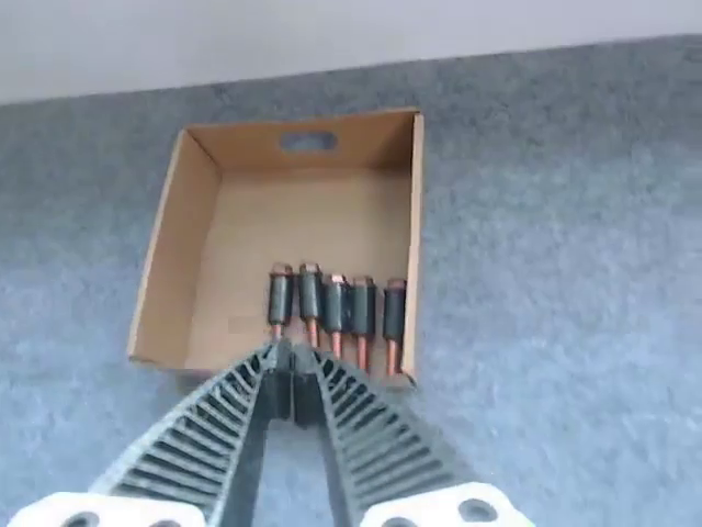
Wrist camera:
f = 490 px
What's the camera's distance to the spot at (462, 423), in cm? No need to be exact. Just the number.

33

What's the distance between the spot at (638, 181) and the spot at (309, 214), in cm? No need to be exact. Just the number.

25

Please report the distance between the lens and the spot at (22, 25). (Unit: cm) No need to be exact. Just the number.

43

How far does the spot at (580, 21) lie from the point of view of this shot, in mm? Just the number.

390

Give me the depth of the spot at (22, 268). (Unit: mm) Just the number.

477

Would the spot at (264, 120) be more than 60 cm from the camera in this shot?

nope

